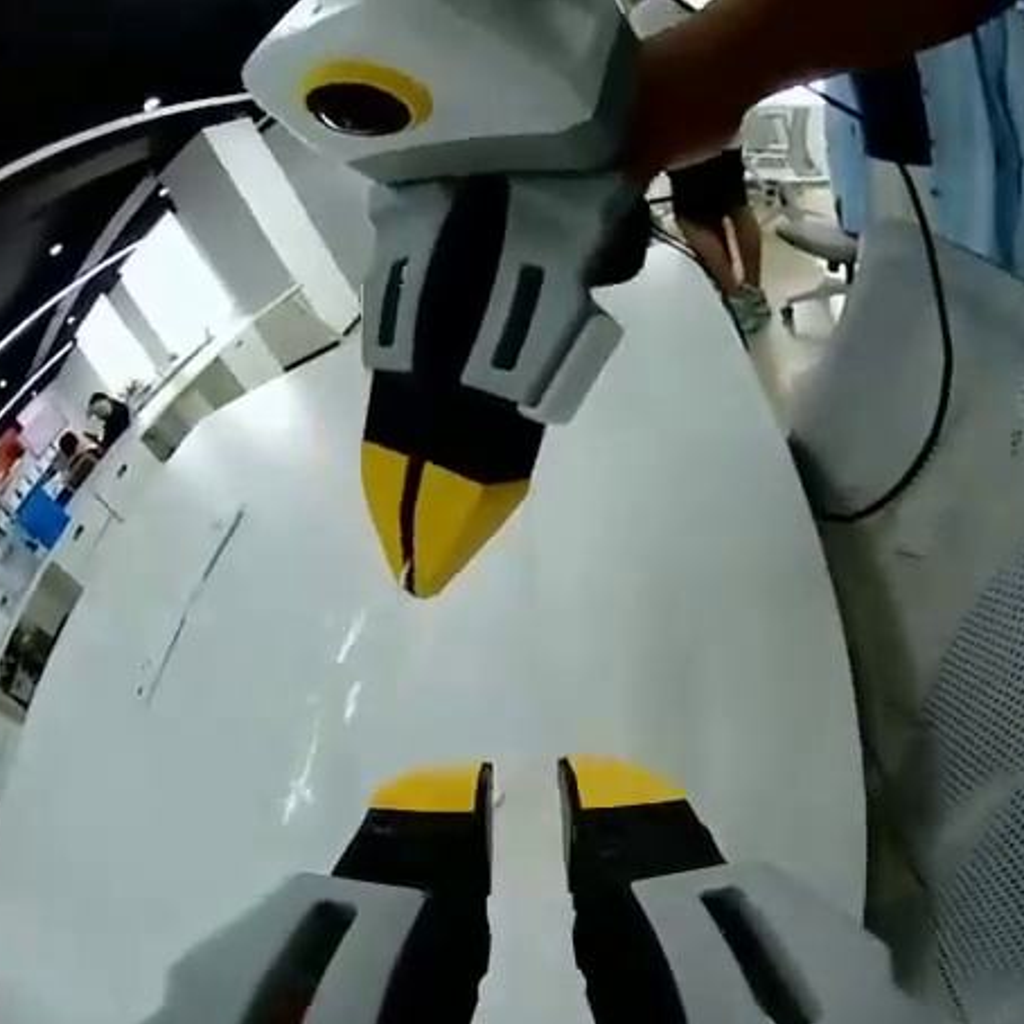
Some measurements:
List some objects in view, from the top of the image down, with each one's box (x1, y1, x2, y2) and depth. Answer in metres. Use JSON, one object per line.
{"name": "office chair", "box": [776, 214, 859, 329], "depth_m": 1.209}
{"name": "white cabinet", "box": [81, 435, 162, 521], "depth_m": 1.763}

